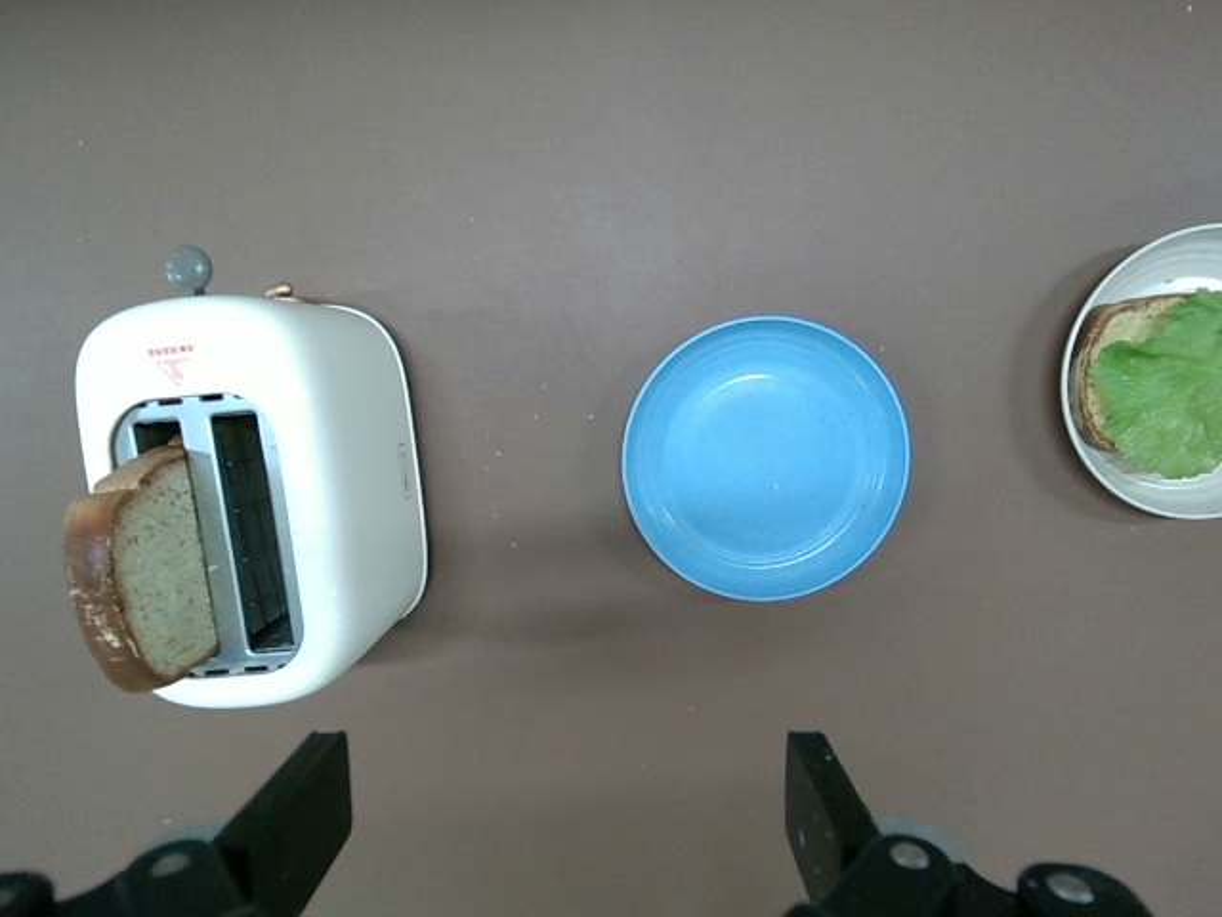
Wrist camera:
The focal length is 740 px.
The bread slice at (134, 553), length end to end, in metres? Approximately 0.104 metres.
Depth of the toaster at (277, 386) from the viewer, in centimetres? Approximately 37.7 centimetres.
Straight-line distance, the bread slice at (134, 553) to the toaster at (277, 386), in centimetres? Approximately 10.2 centimetres.
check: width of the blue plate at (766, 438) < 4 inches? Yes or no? No.
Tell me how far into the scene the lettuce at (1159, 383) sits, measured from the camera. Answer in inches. Approximately 19.4 inches.
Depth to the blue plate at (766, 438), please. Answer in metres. Approximately 0.528 metres.
